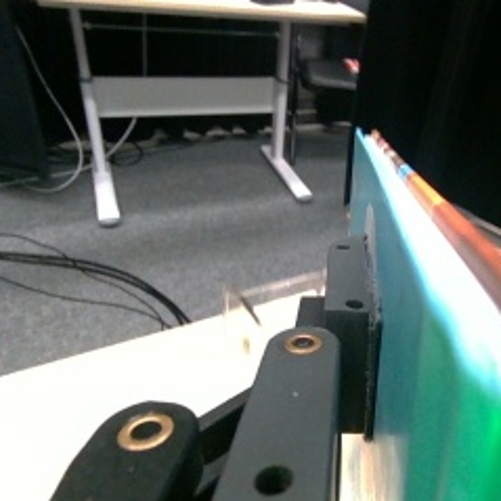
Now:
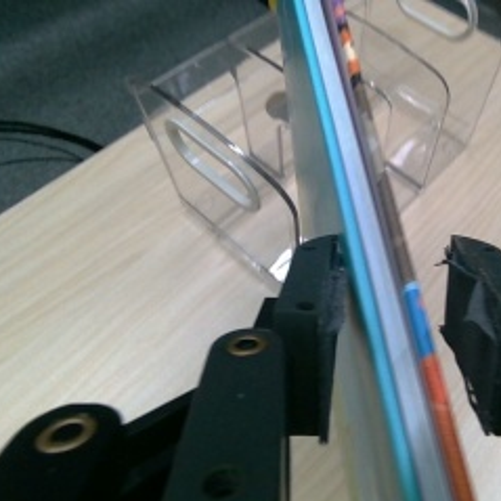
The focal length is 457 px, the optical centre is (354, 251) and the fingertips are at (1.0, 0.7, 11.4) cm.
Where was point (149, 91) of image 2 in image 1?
[238, 300]
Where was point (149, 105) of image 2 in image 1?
[233, 310]
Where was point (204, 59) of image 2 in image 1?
[296, 284]
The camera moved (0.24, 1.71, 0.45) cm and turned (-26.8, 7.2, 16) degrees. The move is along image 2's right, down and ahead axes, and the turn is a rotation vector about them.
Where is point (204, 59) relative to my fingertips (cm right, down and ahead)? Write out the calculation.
Same point in image 1: (296, 284)
Lens distortion: small
Without the rotation = (296, 284) rotated by (26.8, -7.2, -16) degrees = (210, 87)
Parallax in y = 87 - 59 = 28 px
Pixels from centre = 87 - 251 = -164 px
Depth = (focal length * move down - pixels from centre * move ahead) / parallax = (457 * 1.71 - (-164) * 0.45) / 28 = (781.47 - (-73.8)) / 28 = 855.27 / 28 = 30.5 cm
Right of the camera = (x - centre x) * depth / focal length = (204 - 354) * 30.5 / 457 = -10.0 cm
Down from the camera = (y - centre y) * depth / focal length = (59 - 251) * 30.5 / 457 = -12.8 cm
From the fingertips = (right, down, depth) - fingertips = (-10.0, -12.8, 30.5) - (1.0, 0.7, 11.4) = (-11.0, -13.5, 19.1) cm
Between the fingers? no
